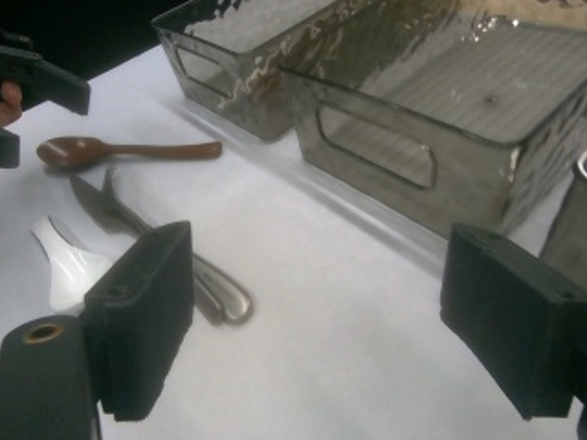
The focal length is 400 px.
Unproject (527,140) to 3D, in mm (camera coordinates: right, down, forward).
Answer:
(93, -32, 161)

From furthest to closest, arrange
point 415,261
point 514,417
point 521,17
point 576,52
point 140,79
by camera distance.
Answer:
point 140,79
point 521,17
point 576,52
point 415,261
point 514,417

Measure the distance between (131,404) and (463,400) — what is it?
5.92 inches

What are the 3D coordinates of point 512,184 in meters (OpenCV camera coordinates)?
(0.098, -0.016, 0.180)

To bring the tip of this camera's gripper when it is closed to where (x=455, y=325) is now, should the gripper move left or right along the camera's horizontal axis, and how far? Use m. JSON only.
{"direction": "right", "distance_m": 0.033}

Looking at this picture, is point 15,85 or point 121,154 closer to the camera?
point 15,85

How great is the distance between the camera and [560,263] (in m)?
0.168

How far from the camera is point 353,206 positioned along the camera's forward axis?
0.851 ft

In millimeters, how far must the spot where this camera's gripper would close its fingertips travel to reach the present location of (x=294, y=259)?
128

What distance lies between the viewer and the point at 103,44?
1090 mm

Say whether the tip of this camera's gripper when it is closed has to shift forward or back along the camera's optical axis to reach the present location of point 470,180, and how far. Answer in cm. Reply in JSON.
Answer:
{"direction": "forward", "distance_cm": 7.0}

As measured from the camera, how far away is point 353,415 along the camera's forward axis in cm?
17.6

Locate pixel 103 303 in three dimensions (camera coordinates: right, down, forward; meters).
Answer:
(-0.031, 0.014, 0.064)

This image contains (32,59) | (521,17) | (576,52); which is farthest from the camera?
(521,17)

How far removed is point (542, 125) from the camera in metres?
0.165

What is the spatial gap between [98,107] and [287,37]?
10.29 inches

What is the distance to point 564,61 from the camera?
31.6cm

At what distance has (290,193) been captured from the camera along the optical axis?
28.0 centimetres

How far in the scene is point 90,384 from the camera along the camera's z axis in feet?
0.177

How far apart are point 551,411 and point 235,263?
0.633 feet

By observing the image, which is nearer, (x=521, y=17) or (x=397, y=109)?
(x=397, y=109)

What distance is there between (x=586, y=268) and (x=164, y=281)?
162 millimetres

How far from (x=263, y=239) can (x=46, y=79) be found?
189 millimetres

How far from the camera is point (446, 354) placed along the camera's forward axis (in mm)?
186

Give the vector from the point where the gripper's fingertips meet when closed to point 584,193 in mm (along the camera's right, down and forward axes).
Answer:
(95, -16, 28)

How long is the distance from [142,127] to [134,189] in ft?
0.312

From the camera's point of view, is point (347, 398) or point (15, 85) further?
point (15, 85)
